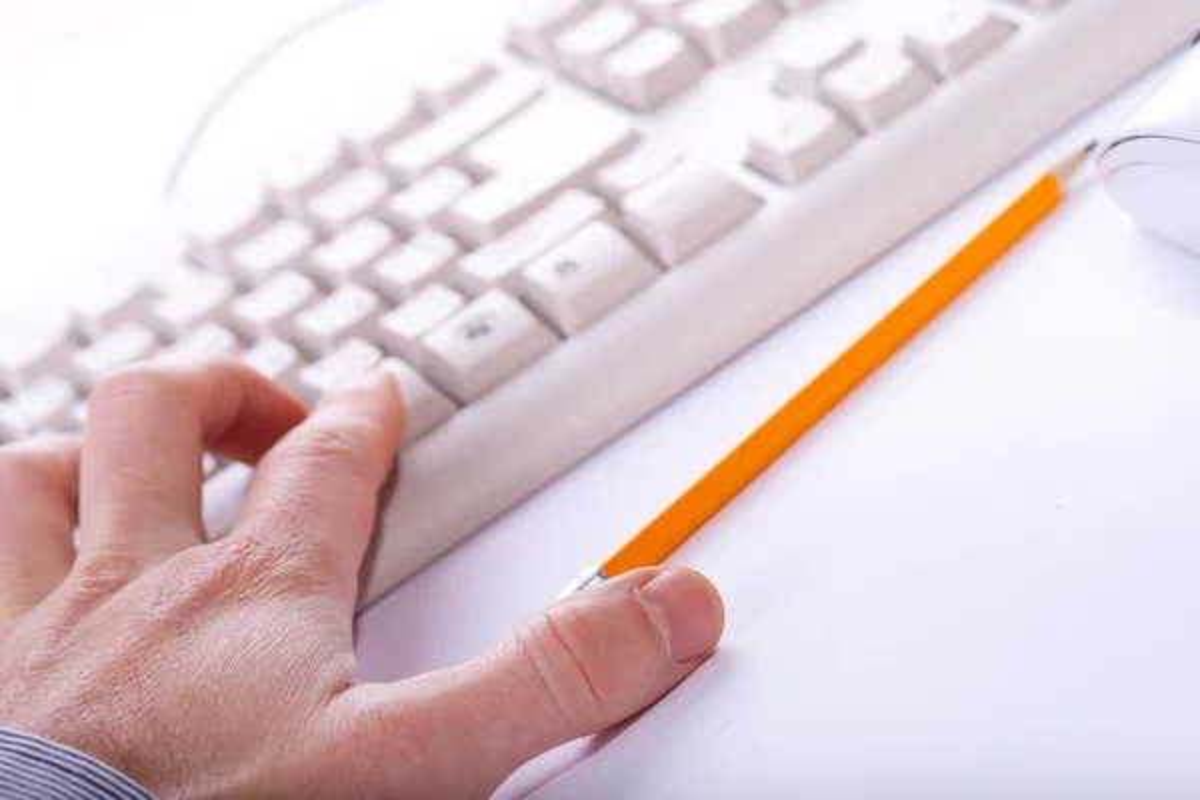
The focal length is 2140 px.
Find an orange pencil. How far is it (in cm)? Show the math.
Location: (835, 383)
Opposite edges: (563, 595), (1091, 151)
Apparent size = sqrt((1091 - 563)^2 + (595 - 151)^2) = 690 px
Real size: about 13.2 cm
Depth = focal length * real size / apparent size = 2140 * 13.2 / 690 = 40.9 cm
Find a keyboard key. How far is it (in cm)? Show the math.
Location: (547, 169)
Opposite edges: (455, 233), (619, 115)
Apparent size = sqrt((619 - 455)^2 + (233 - 115)^2) = 202 px
Real size: about 4.3 cm
Depth = focal length * real size / apparent size = 2140 * 4.3 / 202 = 45.6 cm
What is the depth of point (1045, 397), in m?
0.390
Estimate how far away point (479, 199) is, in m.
0.454
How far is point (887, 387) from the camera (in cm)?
41.0
